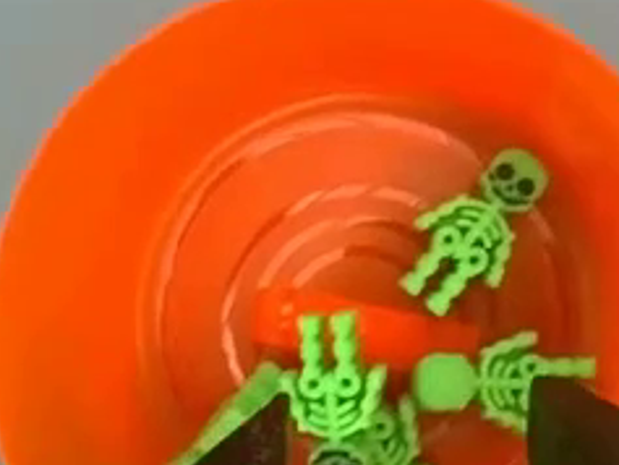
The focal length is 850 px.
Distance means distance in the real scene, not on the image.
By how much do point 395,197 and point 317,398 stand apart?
1.59 inches

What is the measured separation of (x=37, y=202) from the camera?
143 mm

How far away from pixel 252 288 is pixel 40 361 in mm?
42

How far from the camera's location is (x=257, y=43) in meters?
0.14

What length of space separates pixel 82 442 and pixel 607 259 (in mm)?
98

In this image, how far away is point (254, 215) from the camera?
0.538 ft

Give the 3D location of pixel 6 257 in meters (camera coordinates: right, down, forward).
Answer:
(-0.050, 0.004, 0.140)

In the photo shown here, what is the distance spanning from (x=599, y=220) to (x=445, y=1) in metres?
0.04

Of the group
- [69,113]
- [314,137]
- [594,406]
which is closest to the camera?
[594,406]

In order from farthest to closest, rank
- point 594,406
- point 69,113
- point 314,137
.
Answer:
1. point 314,137
2. point 69,113
3. point 594,406

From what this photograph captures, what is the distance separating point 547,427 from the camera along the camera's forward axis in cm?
9.5

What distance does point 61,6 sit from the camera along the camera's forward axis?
185 mm

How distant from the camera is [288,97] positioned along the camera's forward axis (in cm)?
15.5

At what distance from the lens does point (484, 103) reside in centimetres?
14.8

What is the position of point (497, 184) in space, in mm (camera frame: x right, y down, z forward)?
(33, -8, 147)

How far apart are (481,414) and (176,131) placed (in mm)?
77

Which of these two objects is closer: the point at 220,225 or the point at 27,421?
the point at 27,421

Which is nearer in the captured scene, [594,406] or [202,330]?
[594,406]

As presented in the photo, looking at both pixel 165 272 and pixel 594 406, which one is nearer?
pixel 594 406

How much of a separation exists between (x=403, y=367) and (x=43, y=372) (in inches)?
2.54

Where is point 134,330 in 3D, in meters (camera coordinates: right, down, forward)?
(-0.034, 0.019, 0.163)

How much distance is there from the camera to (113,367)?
0.16 meters

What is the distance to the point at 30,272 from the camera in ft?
0.47
